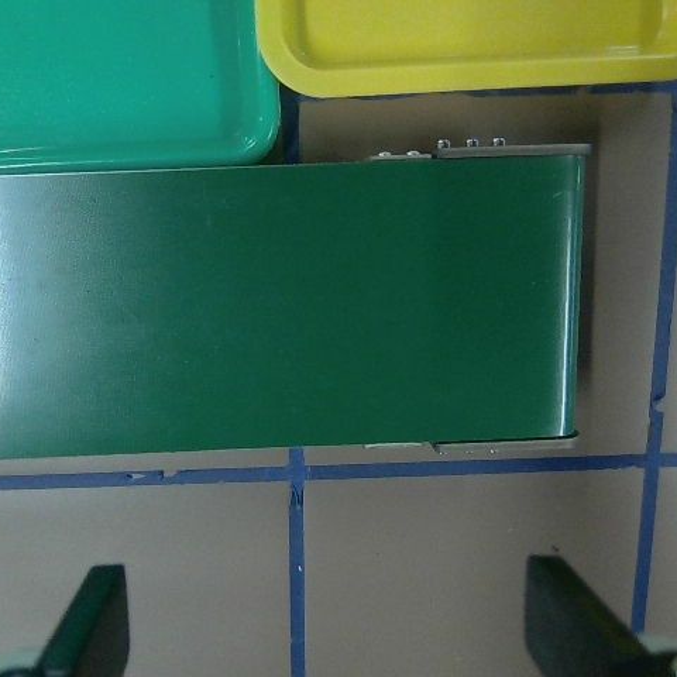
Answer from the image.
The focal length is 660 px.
left-right and up-down from the gripper axis to the glossy dark-green conveyor belt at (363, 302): right 0.03m; up 0.06m
forward gap from the gripper tips along the approach axis to the glossy dark-green conveyor belt: 0.19m
